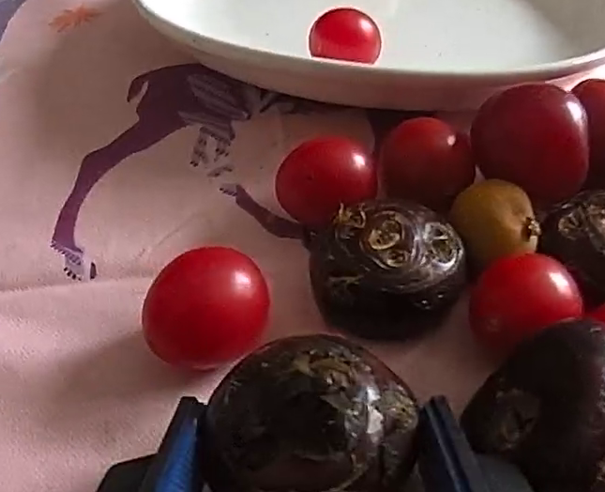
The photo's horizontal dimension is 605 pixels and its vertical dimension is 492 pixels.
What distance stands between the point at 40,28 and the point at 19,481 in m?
0.28

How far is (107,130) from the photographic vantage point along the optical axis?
0.745 ft

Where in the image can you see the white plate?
(508, 67)

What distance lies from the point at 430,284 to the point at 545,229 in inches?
1.75

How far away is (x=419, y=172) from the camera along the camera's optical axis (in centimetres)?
17.0

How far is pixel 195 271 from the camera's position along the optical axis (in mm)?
136

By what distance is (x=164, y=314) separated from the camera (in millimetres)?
132

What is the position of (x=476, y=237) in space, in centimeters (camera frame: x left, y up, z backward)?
(-4.7, 0.3, -15.3)

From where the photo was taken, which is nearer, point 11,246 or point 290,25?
point 11,246

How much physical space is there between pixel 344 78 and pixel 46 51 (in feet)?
0.63

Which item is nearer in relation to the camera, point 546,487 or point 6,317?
point 546,487

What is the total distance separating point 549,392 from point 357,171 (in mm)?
90

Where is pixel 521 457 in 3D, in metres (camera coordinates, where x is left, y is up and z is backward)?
(-0.041, -0.039, -0.097)

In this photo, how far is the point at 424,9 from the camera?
0.29 metres

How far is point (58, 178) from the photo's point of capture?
20.7 centimetres

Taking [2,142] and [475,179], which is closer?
[475,179]

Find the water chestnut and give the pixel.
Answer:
(311, 430)

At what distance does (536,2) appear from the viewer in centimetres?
29.9

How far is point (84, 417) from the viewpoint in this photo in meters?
0.14
